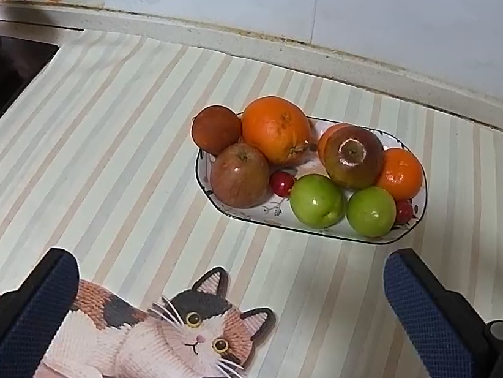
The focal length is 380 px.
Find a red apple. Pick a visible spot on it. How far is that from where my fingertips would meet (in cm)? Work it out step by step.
Where the fingertips would meet: at (228, 238), depth ≈ 13.1 cm
Red apple: at (240, 176), depth ≈ 37.5 cm
Forward = object depth - fingertip depth = 37.5 - 13.1 = 24.4 cm
Right of the fingertips ≈ 1.2 cm
Down from the fingertips ≈ 0.1 cm
Distance = √(forward² + right² + down²) = √(24.4² + 1.2² + 0.1²) = 24.4 cm
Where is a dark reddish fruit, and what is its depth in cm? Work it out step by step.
Pixel: (216, 128)
Opposite edges: (195, 142), (236, 115)
Span in the image = √((236 - 195)² + (142 - 115)²) = 49 px
Real span ≈ 5.5 cm
Distance = focal length · real span / span in the image = 380 · 5.5 / 49 = 42.7 cm
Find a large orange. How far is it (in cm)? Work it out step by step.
Pixel: (276, 130)
Opposite edges: (261, 152), (296, 106)
Span in the image = √((296 - 261)² + (152 - 106)²) = 58 px
Real span ≈ 6.5 cm
Distance = focal length · real span / span in the image = 380 · 6.5 / 58 = 42.6 cm
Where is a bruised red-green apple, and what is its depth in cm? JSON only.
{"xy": [358, 158], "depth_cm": 34.4}
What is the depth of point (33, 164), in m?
0.470
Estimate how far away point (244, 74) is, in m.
0.559
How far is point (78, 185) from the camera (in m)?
0.449
